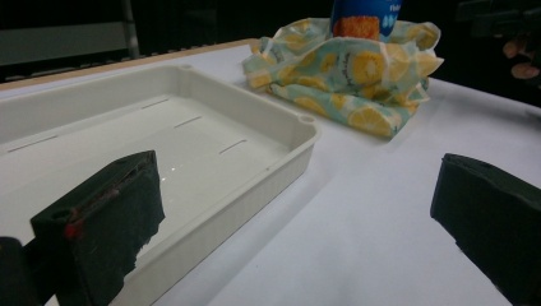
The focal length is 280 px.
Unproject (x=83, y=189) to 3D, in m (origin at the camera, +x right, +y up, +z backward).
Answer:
(-0.044, -0.009, -0.066)

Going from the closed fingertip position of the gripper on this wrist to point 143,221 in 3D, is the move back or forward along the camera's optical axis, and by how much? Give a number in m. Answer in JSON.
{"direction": "back", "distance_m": 0.033}

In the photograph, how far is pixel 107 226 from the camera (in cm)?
6.5

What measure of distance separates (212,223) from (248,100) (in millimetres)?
153

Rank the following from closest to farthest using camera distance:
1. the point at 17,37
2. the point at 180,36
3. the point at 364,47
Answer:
the point at 364,47
the point at 17,37
the point at 180,36

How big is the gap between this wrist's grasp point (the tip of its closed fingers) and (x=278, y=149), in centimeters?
14.9

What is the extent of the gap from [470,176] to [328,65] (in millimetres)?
281

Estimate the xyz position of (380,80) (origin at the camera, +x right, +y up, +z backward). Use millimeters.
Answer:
(130, 83, -320)

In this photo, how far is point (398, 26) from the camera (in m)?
0.430

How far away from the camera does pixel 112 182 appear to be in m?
0.069

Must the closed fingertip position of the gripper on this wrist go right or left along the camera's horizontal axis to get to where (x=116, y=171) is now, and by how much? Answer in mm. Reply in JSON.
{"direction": "left", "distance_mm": 52}

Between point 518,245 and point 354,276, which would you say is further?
point 354,276

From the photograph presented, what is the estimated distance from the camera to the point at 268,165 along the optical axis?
24.3 centimetres

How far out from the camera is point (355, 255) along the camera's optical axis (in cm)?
17.8

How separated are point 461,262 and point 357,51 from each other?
22.9 centimetres

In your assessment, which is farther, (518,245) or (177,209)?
(177,209)

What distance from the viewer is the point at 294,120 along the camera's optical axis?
25.0 centimetres

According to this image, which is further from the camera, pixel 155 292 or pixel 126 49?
pixel 126 49

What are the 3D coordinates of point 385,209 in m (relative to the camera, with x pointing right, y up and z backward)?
(0.092, -0.045, -0.216)

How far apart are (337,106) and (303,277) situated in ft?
0.670

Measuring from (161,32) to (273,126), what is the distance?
233.9 centimetres

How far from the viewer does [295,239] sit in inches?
7.22

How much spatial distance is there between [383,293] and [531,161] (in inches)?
11.01

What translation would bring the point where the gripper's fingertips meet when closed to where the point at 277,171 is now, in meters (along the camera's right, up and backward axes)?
(-0.005, -0.006, -0.077)

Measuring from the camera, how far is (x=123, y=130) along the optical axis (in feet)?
0.860

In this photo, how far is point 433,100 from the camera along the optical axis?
0.427m

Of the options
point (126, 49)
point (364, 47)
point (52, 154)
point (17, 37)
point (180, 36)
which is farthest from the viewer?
point (180, 36)
